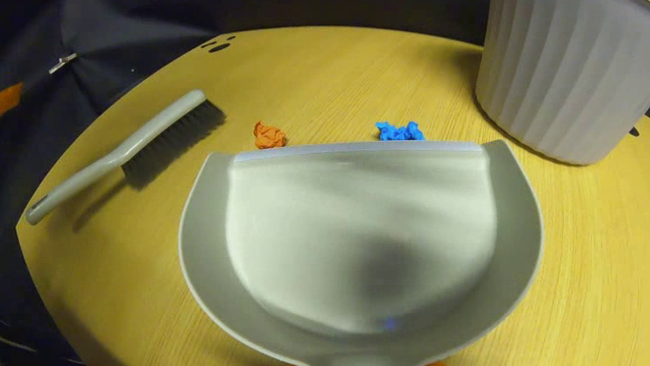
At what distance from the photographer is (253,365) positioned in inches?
5.70

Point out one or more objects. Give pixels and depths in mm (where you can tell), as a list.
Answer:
- broom [103,160]
- bin [574,62]
- dustpan [363,230]: 168 mm
- desktop [590,274]: 135 mm

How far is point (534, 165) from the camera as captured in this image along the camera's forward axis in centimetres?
21.3

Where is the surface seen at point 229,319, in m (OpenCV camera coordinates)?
(-0.050, 0.074, 0.118)

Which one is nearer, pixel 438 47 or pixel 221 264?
pixel 221 264

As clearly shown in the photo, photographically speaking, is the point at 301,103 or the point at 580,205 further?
the point at 301,103

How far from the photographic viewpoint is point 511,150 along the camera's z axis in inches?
5.80

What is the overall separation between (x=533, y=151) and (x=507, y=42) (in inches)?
5.02

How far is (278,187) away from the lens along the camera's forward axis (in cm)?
19.1

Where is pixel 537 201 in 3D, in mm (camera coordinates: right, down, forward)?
(114, 7, 120)

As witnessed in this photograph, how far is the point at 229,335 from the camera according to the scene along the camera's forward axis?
0.533 ft

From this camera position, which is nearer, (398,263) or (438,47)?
(398,263)

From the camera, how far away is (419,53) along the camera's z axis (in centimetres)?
38.3

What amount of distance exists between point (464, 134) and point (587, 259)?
176 mm

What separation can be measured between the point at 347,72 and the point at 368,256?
29.7cm

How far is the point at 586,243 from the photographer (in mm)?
152

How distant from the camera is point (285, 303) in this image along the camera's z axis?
153mm

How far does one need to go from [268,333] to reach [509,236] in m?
0.149
